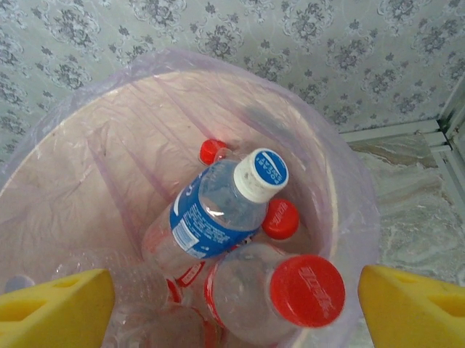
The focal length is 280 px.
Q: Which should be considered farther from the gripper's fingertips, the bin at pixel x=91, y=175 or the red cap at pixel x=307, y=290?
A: the bin
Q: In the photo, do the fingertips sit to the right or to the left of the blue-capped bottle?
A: right
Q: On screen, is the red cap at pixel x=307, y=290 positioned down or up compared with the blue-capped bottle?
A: down
